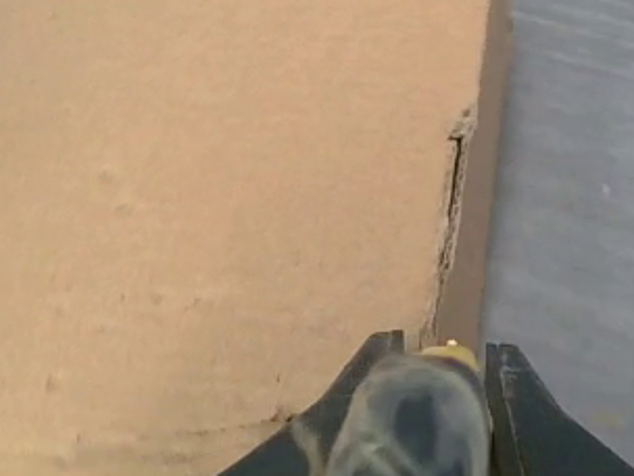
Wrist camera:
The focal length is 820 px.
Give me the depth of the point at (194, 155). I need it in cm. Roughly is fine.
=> about 18cm
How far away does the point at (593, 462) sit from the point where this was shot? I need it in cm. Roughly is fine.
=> about 9cm
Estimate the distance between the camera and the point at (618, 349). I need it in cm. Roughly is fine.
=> about 21cm
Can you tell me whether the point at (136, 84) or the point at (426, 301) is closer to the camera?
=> the point at (426, 301)
